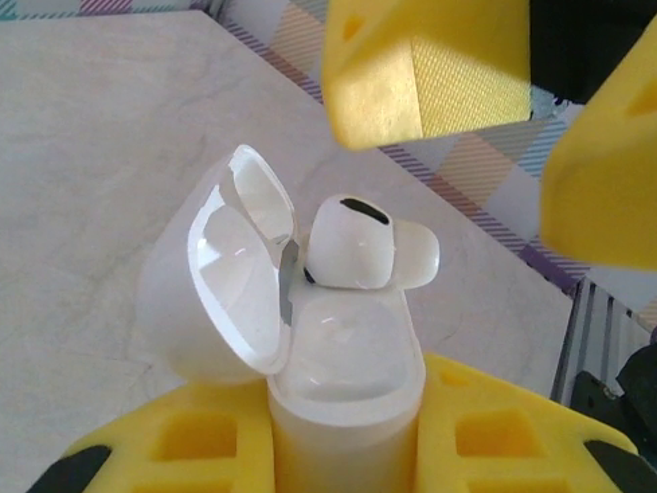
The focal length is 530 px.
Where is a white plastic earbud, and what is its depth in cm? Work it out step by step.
Pixel: (362, 249)
Edge pixels: (309, 238), (438, 250)
Size in pixels = √((438 - 309)² + (250 - 238)²) = 130 px
True size ≈ 2.2 cm
Depth = focal length × true size / size in pixels = 530 × 2.2 / 130 = 9.0 cm
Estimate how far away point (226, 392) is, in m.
0.071
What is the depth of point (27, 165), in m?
0.446
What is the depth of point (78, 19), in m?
0.662
